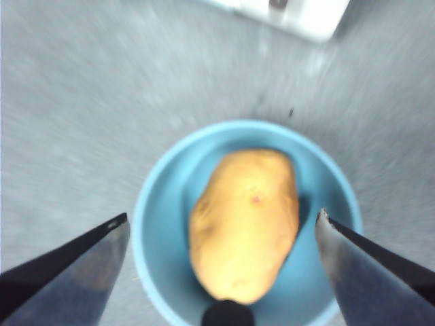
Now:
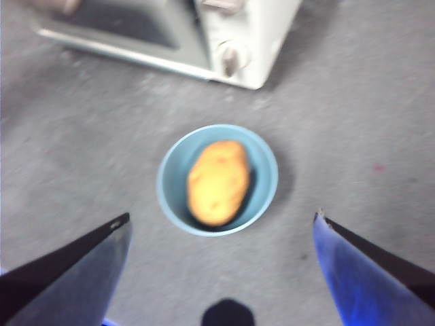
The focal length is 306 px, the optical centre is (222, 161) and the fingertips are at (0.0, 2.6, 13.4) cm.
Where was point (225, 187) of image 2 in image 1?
[263, 254]
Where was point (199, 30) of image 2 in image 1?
out of view
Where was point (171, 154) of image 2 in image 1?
[158, 175]
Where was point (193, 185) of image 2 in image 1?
[200, 240]
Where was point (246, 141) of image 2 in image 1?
[292, 149]
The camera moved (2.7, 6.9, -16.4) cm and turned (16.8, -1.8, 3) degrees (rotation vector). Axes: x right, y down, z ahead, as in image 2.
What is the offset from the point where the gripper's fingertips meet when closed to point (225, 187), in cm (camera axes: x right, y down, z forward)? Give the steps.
Match in image 1: (263, 254)
Lens distortion: small
Corrected for the turn = (263, 254) rotated by (-16.8, 1.8, -3) degrees = (288, 363)
Disparity in y = 363 - 187 = 176 px
Pixels from centre = 363 - 161 = 202 px
Depth = (focal length · move down - pixels from centre · move ahead) / disparity = (306 · 6.9 - 202 · (-16.4)) / 176 = (2111.4 - (-3312.8)) / 176 = 5424.2 / 176 = 30.8 cm
Right of the camera = (x - centre x) · depth / focal length = (225 - 222) · 30.8 / 306 = 0.3 cm
Down from the camera = (y - centre y) · depth / focal length = (187 - 161) · 30.8 / 306 = 2.6 cm
Offset = (right, down, depth) - fingertips = (0.3, 2.6, 30.8) - (0.0, 2.6, 13.4) = (0.3, 0.0, 17.4) cm
Between the fingers? no
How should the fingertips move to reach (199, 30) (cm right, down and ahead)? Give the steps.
Match in image 1: out of view, so can't triangulate
Estimated depth ≈ 33.4 cm
Right of the camera = (x - centre x) · depth / focal length = (199 - 222) · 33.4 / 306 = -2.5 cm
Down from the camera = (y - centre y) · depth / focal length = (30 - 161) · 33.4 / 306 = -14.3 cm
Offset = (right, down, depth) - fingertips = (-2.5, -14.3, 33.4) - (0.0, 2.6, 13.4) = (-2.5, -16.9, 20.0) cm
Between the fingers? no
